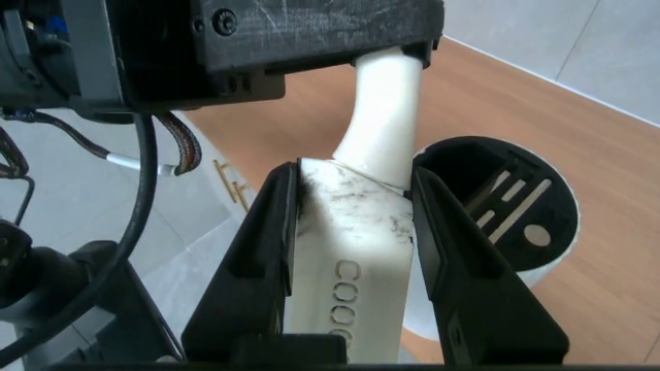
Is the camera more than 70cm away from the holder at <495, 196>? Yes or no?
No.
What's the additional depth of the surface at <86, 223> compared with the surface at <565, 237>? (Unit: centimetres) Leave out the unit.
77.4
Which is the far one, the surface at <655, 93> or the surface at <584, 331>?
surface at <655, 93>
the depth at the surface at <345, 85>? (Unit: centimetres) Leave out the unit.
74.4
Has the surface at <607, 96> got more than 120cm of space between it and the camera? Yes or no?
No.
